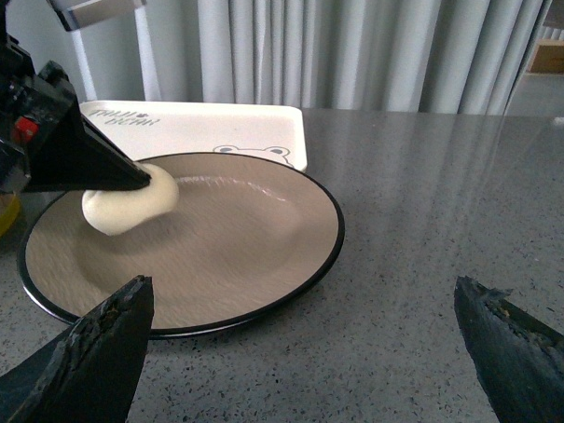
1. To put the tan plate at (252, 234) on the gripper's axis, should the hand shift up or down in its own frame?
Down.
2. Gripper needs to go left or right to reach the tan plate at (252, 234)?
Left.
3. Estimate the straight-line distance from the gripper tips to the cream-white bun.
18.4 cm.
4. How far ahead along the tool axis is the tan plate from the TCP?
17.4 cm.
